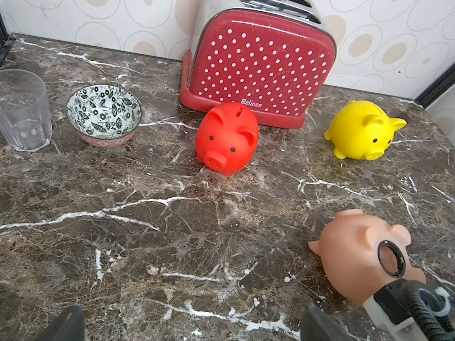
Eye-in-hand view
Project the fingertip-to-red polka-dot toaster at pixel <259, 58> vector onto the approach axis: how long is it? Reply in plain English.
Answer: 42.0 cm from the fingertips.
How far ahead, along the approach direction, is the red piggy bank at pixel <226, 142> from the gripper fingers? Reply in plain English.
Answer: Still 30.9 cm.
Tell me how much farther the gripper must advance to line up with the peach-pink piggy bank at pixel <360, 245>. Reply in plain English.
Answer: 19.3 cm more.
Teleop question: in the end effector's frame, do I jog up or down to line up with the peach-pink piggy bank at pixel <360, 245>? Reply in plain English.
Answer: In the end effector's frame, pointing straight at the peach-pink piggy bank at pixel <360, 245> requires the gripper to move down.
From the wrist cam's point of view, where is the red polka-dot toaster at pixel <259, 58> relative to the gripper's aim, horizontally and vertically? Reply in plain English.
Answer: Shift it 11.9 cm to the right and 5.9 cm up.
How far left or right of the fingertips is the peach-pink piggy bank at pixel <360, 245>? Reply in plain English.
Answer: About 21.9 cm to the right, I think.
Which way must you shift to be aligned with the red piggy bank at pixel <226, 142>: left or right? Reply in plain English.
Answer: From what I can see, right.
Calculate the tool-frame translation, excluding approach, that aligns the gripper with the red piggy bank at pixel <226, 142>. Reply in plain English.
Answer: Aligning the claw with the red piggy bank at pixel <226, 142> in the end effector's frame takes 5.4 cm to the right and 4.6 cm down.
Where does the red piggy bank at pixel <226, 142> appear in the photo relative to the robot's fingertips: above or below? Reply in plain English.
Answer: The red piggy bank at pixel <226, 142> appears above the robot's fingertips in the photo.
